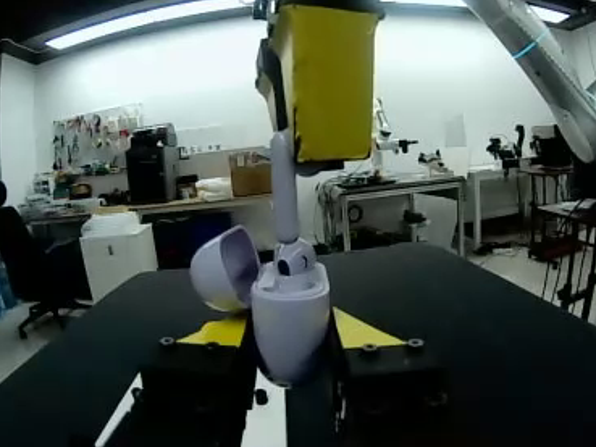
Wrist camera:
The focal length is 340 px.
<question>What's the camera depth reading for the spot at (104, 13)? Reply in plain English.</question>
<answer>About 2.45 m.</answer>
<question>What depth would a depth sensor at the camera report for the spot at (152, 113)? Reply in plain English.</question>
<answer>About 2.99 m.</answer>
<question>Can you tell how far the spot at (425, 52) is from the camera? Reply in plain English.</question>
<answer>That's 2.99 m.</answer>
